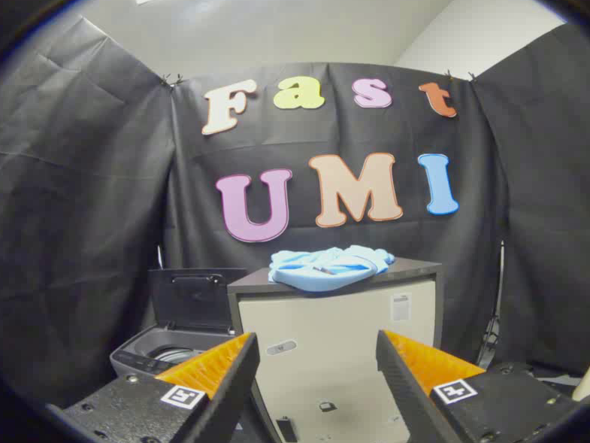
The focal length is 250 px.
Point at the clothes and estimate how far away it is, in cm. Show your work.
Position in the image: (328, 268)
Endpoints: (269, 274), (391, 265)
Apparent span = √((391 − 269)² + (274 − 265)²) = 122 px
Real span ≈ 20.2 cm
Depth = focal length × real span ÷ apparent span = 250 × 20.2 ÷ 122 = 41.4 cm
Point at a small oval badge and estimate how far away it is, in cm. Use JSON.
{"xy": [282, 347], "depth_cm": 36.5}
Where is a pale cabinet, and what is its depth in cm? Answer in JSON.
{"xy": [334, 373], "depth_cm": 36.9}
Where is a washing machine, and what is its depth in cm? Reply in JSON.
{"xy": [166, 356], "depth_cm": 51.3}
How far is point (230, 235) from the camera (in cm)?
89.4
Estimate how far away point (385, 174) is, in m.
0.93
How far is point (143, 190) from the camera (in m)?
0.77
